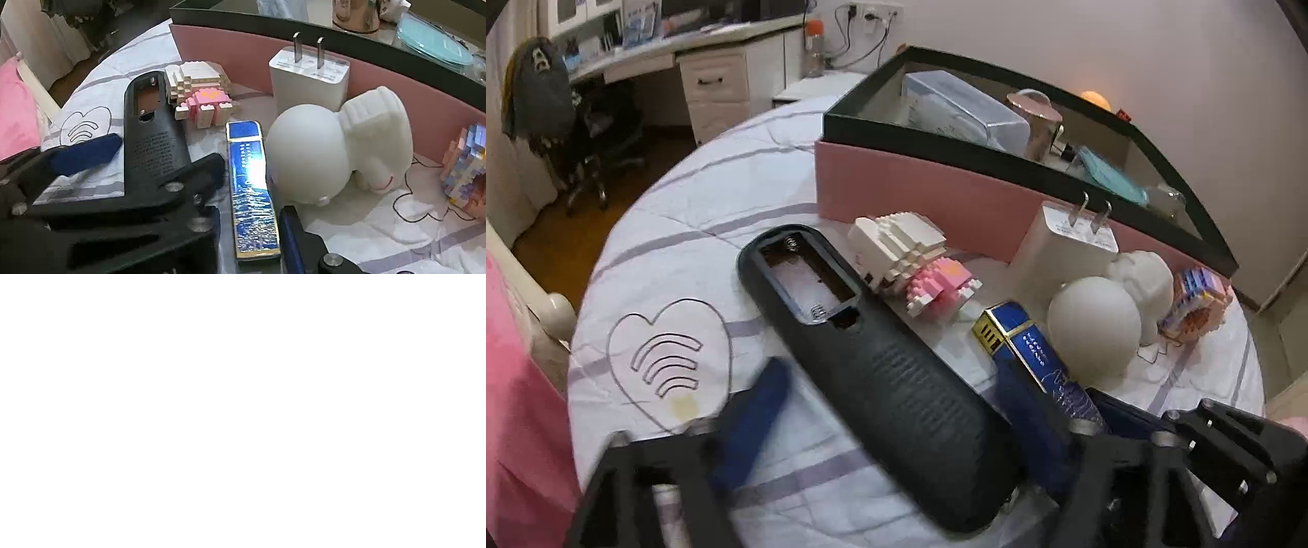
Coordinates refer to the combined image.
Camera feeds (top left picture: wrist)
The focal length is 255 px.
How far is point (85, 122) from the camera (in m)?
0.19
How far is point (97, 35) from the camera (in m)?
1.50
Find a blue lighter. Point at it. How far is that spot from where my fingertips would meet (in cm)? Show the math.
Where the fingertips would meet: at (248, 220), depth ≈ 12.9 cm
Blue lighter: at (251, 185), depth ≈ 12.0 cm
Ahead = object depth - fingertip depth = 12.0 - 12.9 = -0.9 cm
Right of the fingertips ≈ 0.1 cm
Down from the fingertips ≈ -2.0 cm
Total distance = √(ahead² + right² + down²) = √((-0.9)² + 0.1² + (-2.0)²) = 2.2 cm
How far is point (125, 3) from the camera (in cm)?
142.8
